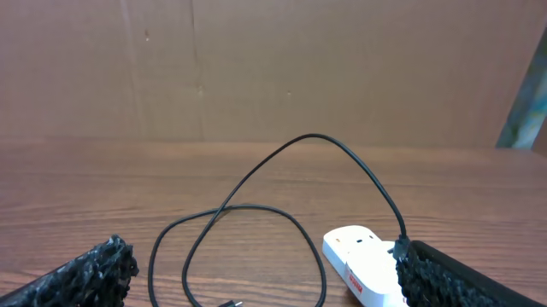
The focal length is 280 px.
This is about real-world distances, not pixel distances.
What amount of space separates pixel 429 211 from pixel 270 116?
357 millimetres

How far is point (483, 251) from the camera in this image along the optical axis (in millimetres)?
339

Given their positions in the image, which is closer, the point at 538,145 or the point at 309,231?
the point at 309,231

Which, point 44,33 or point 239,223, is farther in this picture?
point 44,33

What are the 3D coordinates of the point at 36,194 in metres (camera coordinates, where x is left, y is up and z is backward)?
(0.379, -0.069, -0.443)

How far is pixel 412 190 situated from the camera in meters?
0.460

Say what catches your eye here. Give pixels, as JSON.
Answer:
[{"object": "charger", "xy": [312, 135]}]

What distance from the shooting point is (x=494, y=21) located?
0.524 meters

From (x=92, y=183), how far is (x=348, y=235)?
0.428 meters

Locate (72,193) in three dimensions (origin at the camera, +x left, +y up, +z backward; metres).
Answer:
(0.324, -0.067, -0.448)

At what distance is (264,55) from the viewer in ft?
1.861

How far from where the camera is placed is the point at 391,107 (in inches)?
23.52

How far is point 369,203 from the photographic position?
42.7 centimetres

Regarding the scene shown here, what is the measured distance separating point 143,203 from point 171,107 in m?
0.266

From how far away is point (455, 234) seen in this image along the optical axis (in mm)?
365

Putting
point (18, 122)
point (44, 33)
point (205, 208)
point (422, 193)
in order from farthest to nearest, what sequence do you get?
point (18, 122) > point (44, 33) > point (422, 193) > point (205, 208)

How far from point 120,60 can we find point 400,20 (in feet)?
1.882

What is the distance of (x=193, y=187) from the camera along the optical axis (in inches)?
18.31
